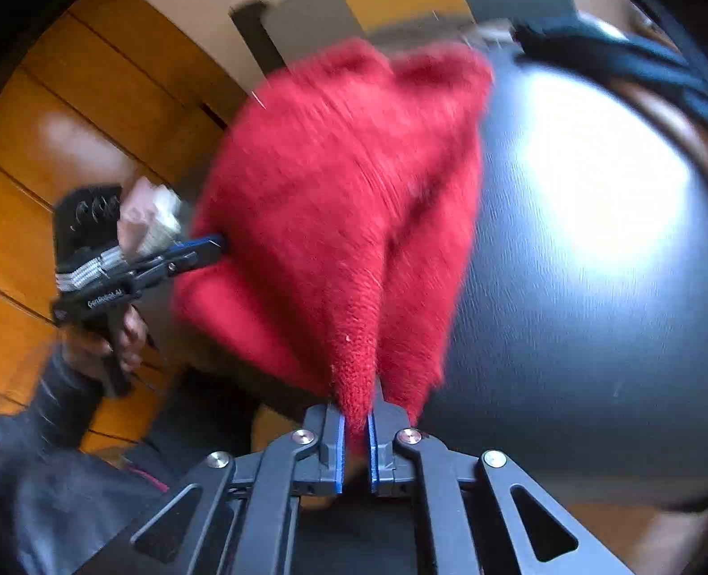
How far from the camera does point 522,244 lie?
166 mm

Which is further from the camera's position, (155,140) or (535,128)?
(155,140)

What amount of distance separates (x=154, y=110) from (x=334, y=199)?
4.677 ft

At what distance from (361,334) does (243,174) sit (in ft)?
0.414

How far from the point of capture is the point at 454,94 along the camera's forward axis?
16.4 cm

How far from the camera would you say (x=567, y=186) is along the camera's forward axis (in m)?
0.161

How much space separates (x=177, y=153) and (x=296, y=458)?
142.4 centimetres

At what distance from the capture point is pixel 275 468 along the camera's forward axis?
2.50 inches

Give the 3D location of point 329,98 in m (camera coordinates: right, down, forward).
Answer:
(-0.015, -0.124, 0.149)

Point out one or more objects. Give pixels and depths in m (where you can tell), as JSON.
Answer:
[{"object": "dark blue garment", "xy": [621, 62]}, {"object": "fluffy red knitted sweater", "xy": [347, 193], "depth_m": 0.137}, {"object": "dark glossy desk", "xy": [577, 285], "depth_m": 0.137}]

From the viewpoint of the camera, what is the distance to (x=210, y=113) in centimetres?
107.0

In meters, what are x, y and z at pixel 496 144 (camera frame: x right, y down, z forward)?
(0.130, -0.134, 0.203)

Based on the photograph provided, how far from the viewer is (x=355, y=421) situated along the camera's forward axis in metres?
0.094

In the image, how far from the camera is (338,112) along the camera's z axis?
0.147 metres

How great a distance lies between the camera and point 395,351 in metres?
0.142

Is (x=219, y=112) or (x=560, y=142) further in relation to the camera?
(x=219, y=112)

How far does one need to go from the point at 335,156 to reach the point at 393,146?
3.5cm

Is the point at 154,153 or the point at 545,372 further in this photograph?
the point at 154,153
